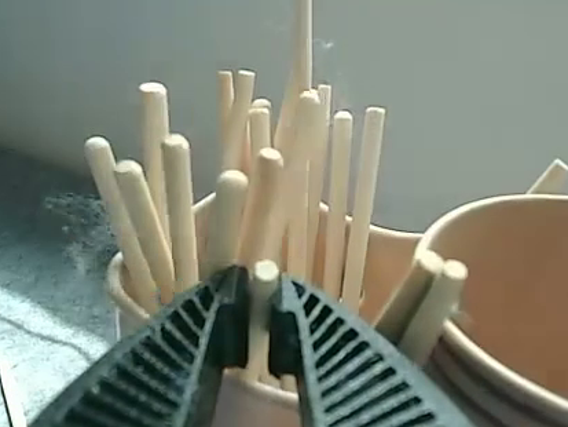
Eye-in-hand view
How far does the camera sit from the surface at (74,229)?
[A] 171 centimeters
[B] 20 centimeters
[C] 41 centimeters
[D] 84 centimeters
C
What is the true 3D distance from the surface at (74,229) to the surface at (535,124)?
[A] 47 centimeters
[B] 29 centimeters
B
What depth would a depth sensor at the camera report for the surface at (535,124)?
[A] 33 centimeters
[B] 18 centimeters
A
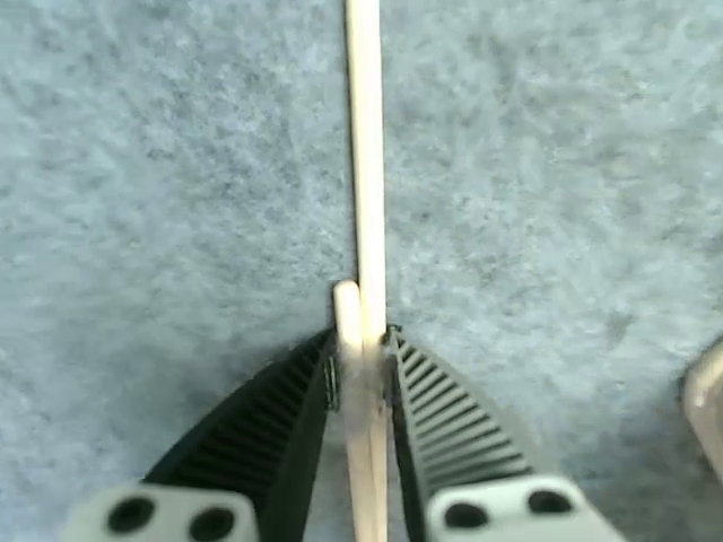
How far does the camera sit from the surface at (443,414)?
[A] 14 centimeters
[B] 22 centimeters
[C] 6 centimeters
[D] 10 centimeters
D
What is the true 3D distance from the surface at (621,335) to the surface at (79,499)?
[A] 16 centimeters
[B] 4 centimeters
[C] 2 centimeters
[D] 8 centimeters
A
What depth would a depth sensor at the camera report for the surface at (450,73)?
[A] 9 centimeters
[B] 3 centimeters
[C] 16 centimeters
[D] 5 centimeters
A
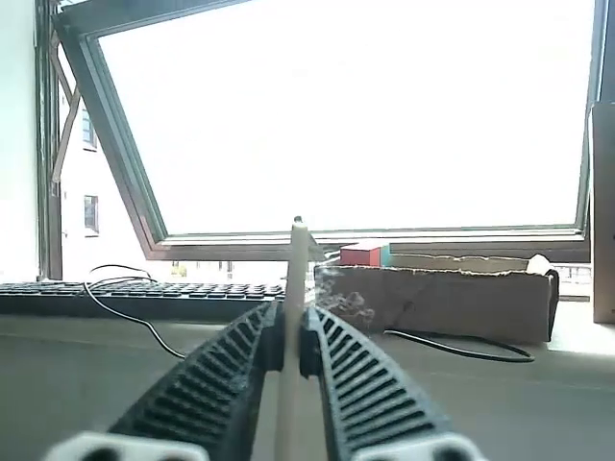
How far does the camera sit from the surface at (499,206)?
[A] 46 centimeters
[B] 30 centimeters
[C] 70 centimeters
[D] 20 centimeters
C
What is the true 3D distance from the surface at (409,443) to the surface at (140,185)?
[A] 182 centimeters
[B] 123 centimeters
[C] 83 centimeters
C
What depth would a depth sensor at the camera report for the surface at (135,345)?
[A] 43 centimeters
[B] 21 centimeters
A
